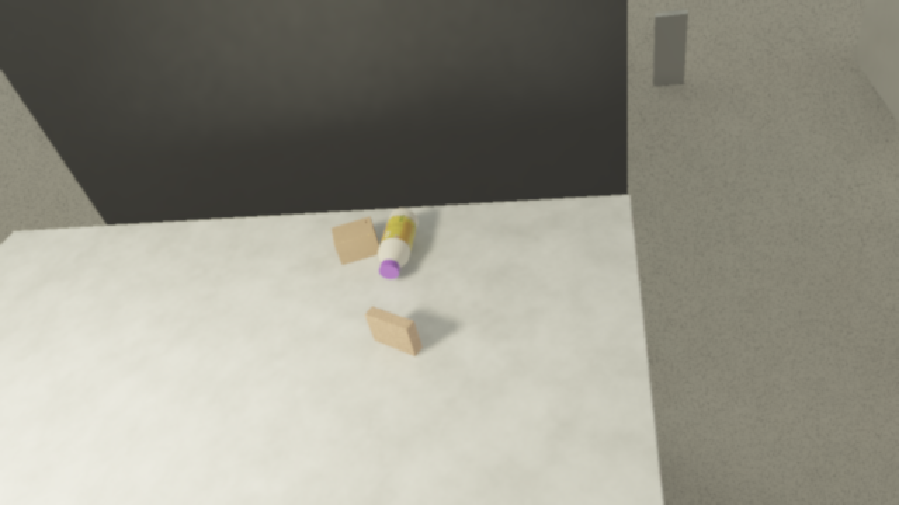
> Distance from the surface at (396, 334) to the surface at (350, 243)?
~215 mm
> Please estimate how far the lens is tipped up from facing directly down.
~49°
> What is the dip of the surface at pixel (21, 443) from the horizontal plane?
~0°
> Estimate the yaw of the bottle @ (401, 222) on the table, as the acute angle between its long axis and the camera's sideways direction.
~82°
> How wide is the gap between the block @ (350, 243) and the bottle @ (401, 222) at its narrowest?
~8 mm
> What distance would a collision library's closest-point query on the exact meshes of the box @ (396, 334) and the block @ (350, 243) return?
~165 mm
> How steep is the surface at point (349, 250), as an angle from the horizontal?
~90°
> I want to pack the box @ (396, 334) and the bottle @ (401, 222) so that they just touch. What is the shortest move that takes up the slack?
~95 mm
